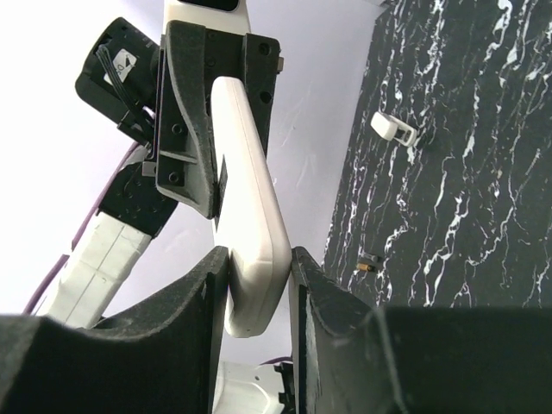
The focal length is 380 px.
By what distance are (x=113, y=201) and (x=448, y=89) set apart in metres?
0.47

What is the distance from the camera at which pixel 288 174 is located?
829 millimetres

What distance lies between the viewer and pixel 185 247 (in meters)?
0.78

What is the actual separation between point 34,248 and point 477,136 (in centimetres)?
77.5

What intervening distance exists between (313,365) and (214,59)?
0.20m

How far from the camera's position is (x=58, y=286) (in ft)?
1.17

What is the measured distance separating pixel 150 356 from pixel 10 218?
80.9 centimetres

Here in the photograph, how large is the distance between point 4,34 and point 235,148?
2.565ft

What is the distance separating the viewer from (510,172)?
396 millimetres

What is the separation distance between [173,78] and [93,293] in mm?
252

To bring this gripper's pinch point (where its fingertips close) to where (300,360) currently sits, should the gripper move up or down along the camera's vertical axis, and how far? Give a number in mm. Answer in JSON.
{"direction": "down", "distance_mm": 22}

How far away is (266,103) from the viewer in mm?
225

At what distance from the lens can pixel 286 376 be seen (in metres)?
0.50

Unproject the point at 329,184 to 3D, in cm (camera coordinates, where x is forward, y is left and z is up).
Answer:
(84.9, -12.0, 5.2)

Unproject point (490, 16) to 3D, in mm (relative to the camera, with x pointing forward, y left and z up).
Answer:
(486, -281, 249)

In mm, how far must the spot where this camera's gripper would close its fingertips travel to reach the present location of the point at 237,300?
24

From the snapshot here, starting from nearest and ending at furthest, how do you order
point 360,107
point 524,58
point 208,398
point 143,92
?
point 208,398
point 143,92
point 524,58
point 360,107

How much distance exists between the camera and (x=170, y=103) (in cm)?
22.2

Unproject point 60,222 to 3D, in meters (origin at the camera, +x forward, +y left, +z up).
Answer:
(0.724, 0.418, -0.029)

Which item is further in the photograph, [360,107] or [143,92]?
[360,107]

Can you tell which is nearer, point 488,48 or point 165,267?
point 488,48

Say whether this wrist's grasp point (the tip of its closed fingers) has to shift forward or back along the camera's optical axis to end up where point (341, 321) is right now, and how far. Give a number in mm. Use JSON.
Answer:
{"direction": "back", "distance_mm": 74}

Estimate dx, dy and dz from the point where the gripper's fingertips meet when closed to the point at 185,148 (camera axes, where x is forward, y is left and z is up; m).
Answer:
(0.074, 0.047, 0.054)

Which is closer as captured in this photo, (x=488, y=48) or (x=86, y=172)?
(x=488, y=48)

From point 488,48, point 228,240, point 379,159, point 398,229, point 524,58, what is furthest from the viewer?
point 379,159

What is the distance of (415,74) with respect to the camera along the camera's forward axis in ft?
2.08

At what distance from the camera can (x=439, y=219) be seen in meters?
0.49
